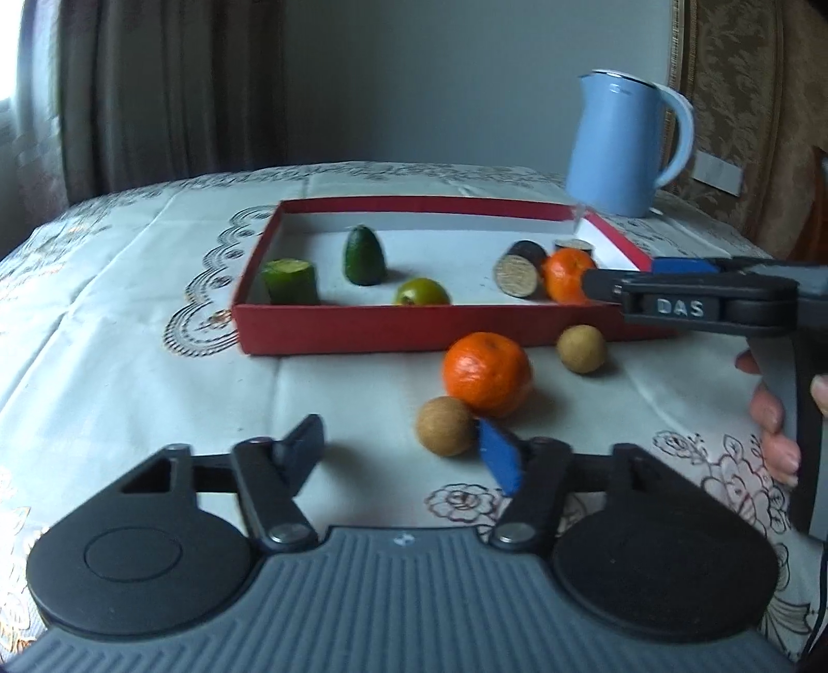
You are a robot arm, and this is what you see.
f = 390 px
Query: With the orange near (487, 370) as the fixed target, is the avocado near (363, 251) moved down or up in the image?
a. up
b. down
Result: b.
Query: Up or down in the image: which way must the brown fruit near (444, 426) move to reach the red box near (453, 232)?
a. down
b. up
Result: b.
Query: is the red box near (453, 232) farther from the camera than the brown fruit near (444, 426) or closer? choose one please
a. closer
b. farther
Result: b.
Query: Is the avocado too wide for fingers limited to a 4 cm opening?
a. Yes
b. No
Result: b.
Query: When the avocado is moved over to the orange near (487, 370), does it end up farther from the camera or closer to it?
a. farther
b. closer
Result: b.
